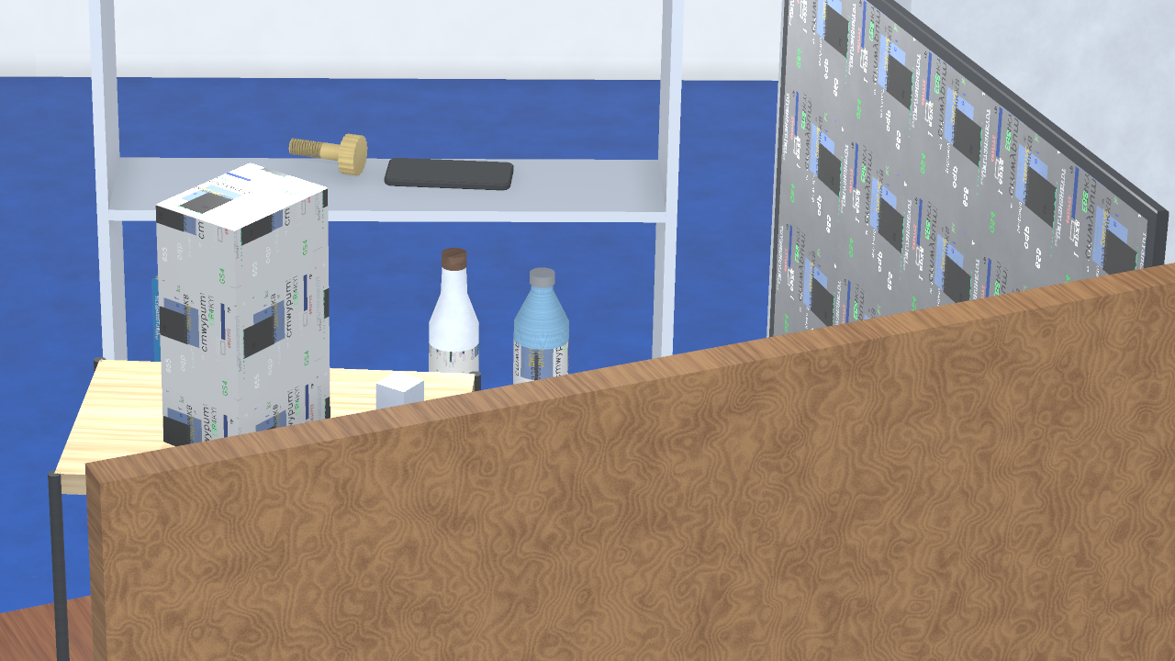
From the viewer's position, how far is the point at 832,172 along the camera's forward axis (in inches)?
98.09

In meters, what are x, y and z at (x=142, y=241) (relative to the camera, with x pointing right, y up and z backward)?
(-0.605, 0.121, -4.861)

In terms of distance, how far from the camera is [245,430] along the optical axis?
222.6 centimetres

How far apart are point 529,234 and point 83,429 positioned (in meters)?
2.646

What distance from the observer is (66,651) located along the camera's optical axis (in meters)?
2.276

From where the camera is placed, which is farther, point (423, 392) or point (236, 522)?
point (423, 392)

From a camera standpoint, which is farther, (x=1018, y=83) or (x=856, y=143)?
(x=1018, y=83)

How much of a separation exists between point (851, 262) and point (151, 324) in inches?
89.23

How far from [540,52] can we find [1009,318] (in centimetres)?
380.3

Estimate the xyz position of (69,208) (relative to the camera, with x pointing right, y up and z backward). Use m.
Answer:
(-0.720, 0.169, -4.960)

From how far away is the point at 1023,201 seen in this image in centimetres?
221.4

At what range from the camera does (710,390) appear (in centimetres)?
160.7

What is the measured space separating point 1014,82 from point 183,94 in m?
1.776

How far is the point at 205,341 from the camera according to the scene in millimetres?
2213

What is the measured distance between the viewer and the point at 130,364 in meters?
2.372

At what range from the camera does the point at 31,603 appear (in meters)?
3.948

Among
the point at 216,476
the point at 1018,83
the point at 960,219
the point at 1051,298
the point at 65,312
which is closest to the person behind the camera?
the point at 216,476

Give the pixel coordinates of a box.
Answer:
[243,306]
